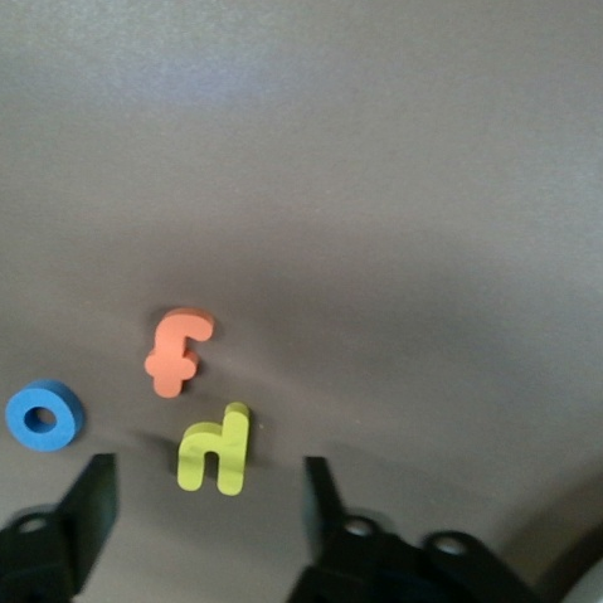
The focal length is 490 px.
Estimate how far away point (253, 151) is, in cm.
14.7
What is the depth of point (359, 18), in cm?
13.6
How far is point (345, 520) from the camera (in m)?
0.116
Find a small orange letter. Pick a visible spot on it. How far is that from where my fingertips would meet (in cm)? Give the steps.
Where the fingertips would meet: at (212, 480), depth ≈ 16.4 cm
Small orange letter: at (170, 364), depth ≈ 16.0 cm
Forward = object depth − fingertip depth = 16.0 − 16.4 = -0.4 cm
Right of the fingertips ≈ -1.4 cm
Down from the fingertips ≈ -4.0 cm
Total distance = √(forward² + right² + down²) = √((-0.4)² + (-1.4)² + (-4.0)²) = 4.3 cm
